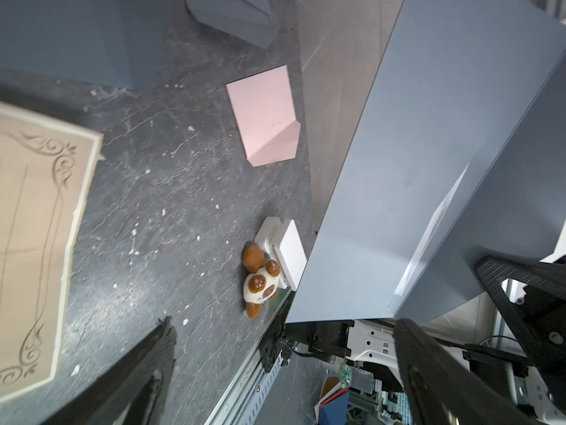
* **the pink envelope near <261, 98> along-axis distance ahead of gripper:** 0.403 m.
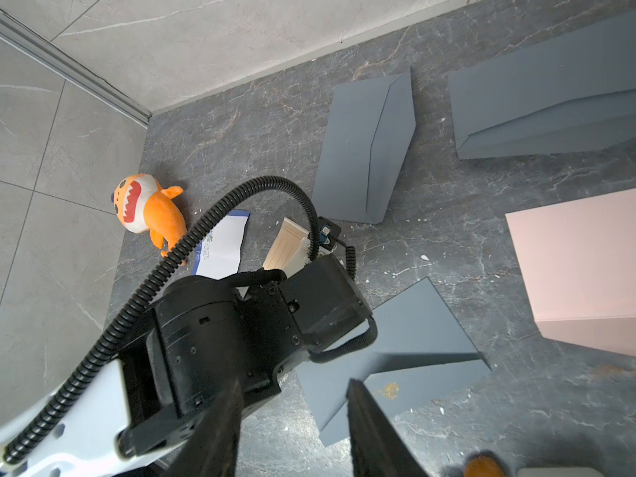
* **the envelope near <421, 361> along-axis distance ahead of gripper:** 0.161 m.
